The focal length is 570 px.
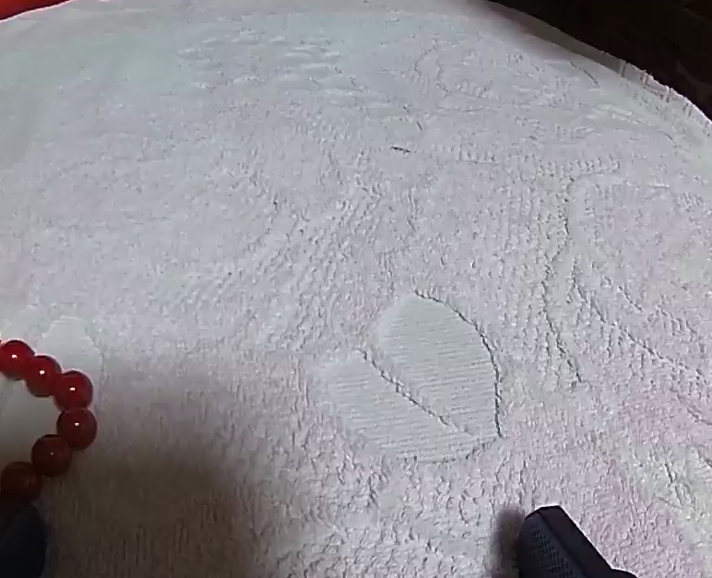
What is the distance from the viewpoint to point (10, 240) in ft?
0.523

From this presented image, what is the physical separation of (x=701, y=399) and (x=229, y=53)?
279mm

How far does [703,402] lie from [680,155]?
0.567ft

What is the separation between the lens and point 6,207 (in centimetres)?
17.3

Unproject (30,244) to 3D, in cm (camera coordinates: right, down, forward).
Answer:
(-10.2, -1.6, 15.8)

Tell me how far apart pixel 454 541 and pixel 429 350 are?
52mm

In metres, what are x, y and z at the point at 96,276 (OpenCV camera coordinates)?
(-0.074, -0.005, 0.151)

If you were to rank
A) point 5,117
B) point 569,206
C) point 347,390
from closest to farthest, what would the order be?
point 347,390, point 569,206, point 5,117

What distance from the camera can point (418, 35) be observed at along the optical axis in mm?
340

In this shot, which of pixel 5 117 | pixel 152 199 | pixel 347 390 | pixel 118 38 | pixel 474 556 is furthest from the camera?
pixel 118 38

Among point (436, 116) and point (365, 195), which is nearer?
point (365, 195)

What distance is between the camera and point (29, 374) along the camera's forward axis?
118 mm

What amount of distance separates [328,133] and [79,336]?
13.2cm

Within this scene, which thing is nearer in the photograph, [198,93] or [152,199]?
[152,199]

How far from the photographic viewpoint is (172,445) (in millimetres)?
116

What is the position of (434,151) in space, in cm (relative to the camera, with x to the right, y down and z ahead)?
(3.2, -5.4, 22.0)

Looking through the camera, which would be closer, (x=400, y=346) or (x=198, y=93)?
(x=400, y=346)

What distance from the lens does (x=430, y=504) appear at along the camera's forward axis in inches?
4.46

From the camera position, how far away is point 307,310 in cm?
15.1

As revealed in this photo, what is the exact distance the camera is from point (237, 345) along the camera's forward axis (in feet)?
0.458

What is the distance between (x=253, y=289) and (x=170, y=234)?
0.119 feet

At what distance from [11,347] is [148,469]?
49 millimetres

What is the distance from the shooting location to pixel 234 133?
0.718ft
